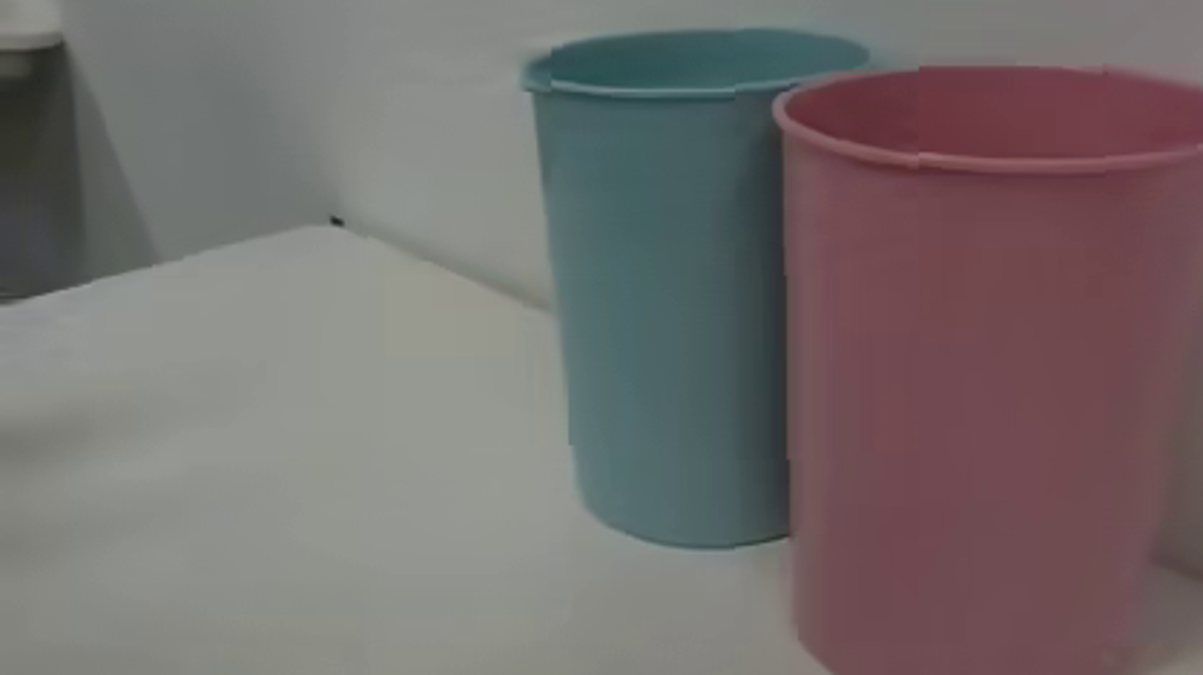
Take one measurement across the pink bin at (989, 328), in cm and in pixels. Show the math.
True span ≈ 13.9 cm
Edge pixels: (790, 392), (1175, 392)
Span in pixels = 1175 − 790 = 385 px
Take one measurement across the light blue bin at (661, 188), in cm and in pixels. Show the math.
True span ≈ 25.8 cm
Edge pixels: (616, 525), (700, 33)
Span in pixels = √((700 − 616)² + (525 − 33)²) = 499 px
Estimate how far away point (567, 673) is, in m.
0.480
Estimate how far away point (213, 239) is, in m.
1.355
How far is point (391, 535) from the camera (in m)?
0.578
